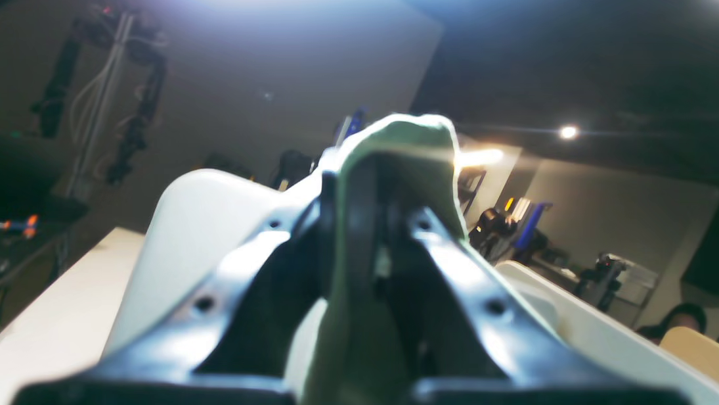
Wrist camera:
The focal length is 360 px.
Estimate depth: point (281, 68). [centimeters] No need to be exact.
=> 239 centimeters
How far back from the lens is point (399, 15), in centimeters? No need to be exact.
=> 278 centimeters
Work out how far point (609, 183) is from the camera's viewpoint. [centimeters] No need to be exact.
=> 391 centimeters
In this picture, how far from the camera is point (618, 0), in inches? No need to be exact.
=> 92 inches
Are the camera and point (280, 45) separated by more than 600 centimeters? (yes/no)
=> no
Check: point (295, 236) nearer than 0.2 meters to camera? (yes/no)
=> yes
